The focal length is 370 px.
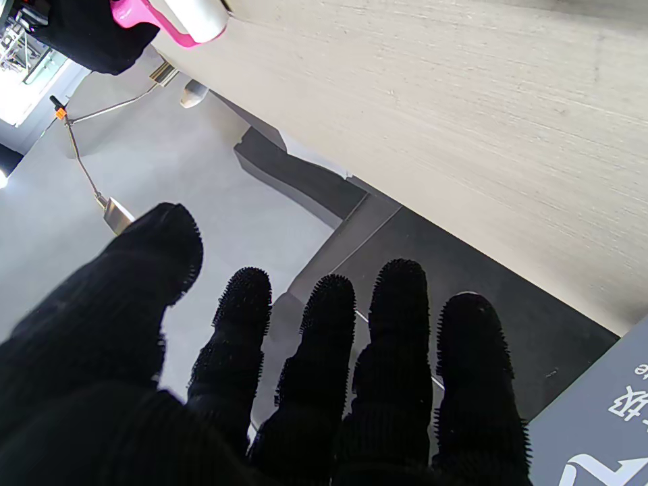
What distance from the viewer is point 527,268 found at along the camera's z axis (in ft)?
1.291

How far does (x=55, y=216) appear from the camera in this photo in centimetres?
84.5

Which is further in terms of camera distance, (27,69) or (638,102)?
(27,69)

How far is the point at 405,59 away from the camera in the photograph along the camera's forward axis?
248mm

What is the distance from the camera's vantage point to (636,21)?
0.144m

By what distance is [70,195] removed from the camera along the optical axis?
0.844 meters

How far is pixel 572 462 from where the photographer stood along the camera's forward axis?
23.2 cm

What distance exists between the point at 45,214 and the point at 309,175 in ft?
2.259

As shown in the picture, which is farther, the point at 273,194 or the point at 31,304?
the point at 31,304

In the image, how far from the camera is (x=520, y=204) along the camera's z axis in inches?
11.91

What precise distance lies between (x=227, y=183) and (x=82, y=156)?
40.2 centimetres

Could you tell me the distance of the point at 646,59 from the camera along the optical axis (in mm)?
152

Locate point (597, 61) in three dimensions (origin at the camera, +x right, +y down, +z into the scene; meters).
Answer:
(0.110, -0.073, 0.165)

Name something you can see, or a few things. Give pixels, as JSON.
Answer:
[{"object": "pink handle", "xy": [141, 15]}, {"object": "roll", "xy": [194, 17]}]

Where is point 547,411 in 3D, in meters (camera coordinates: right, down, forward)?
(0.159, 0.122, 0.285)

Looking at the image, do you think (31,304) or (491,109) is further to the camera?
(31,304)

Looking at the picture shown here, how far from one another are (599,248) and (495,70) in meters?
0.155

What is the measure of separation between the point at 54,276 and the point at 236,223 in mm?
493
